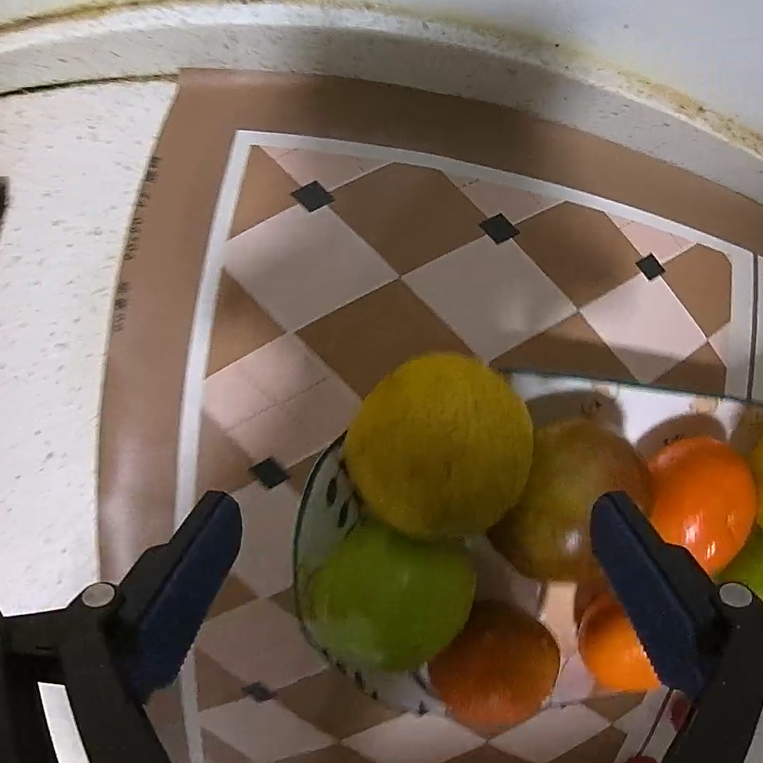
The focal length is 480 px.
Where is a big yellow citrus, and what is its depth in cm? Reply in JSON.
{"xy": [440, 448], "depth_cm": 12.6}
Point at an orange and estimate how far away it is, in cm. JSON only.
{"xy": [494, 663], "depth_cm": 14.5}
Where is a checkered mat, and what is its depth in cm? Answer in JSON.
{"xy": [411, 268], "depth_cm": 20.0}
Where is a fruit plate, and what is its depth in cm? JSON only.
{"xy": [311, 510], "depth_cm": 16.5}
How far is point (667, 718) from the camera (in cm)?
22.0
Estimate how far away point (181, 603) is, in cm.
7.5
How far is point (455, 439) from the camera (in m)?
0.126
